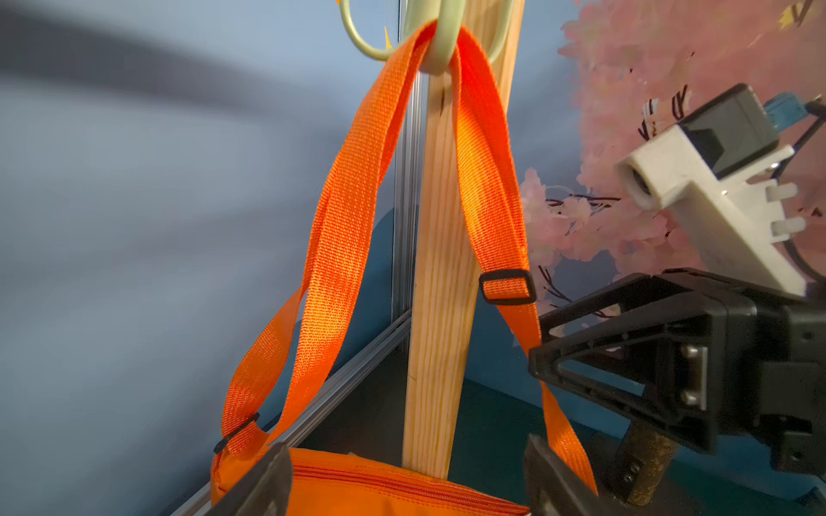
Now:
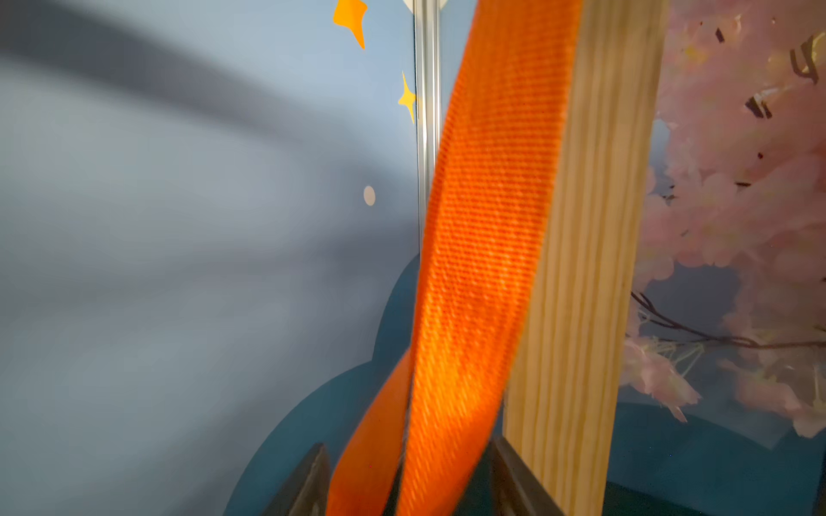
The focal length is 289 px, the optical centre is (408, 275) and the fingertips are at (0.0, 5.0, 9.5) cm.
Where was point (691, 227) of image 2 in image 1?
[570, 230]
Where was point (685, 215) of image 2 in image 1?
[568, 221]
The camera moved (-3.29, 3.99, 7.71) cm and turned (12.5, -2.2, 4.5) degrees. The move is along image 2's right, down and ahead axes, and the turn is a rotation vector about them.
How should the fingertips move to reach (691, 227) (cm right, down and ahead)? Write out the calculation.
In image 1: (570, 230)
Lens distortion: small
Without the rotation = (570, 230) rotated by (-12.5, 2.2, -4.5) degrees = (581, 280)
Shift in x = 581 - 691 = -110 px
Pixels from centre = 581 - 408 = 173 px
Depth = (focal length * move right - pixels from centre * move ahead) / shift = (289 * (-3.29) - 173 * 7.71) / (-110) = (-950.81 - 1333.83) / (-110) = -2284.64 / (-110) = 20.8 cm
Right of the camera = (x - centre x) * depth / focal length = (691 - 408) * 20.8 / 289 = 20.4 cm
Down from the camera = (y - centre y) * depth / focal length = (227 - 275) * 20.8 / 289 = -3.5 cm
From the fingertips = (right, down, depth) - fingertips = (20.4, -3.5, 20.8) - (0.0, 5.0, 9.5) = (20.4, -8.5, 11.3) cm
Between the fingers? no
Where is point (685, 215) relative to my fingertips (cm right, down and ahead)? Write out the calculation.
In image 1: (568, 221)
Lens distortion: small
Without the rotation = (568, 221) rotated by (-12.5, 2.2, -4.5) degrees = (577, 271)
Shift in x = 577 - 685 = -108 px
Pixels from centre = 577 - 408 = 169 px
Depth = (focal length * move right - pixels from centre * move ahead) / shift = (289 * (-3.29) - 169 * 7.71) / (-108) = (-950.81 - 1302.99) / (-108) = -2253.8 / (-108) = 20.9 cm
Right of the camera: about 20.1 cm
Down from the camera: about -4.1 cm
From the fingertips = (right, down, depth) - fingertips = (20.1, -4.1, 20.9) - (0.0, 5.0, 9.5) = (20.1, -9.1, 11.4) cm
Between the fingers? no
